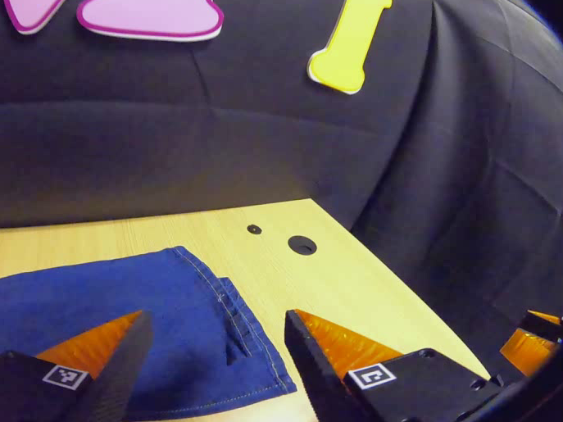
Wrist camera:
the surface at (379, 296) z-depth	45.0 cm
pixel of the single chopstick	not in frame
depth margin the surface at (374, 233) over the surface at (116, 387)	77.6 cm
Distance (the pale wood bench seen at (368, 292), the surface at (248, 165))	33.6 cm
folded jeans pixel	(73, 301)
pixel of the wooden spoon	no wooden spoon in view
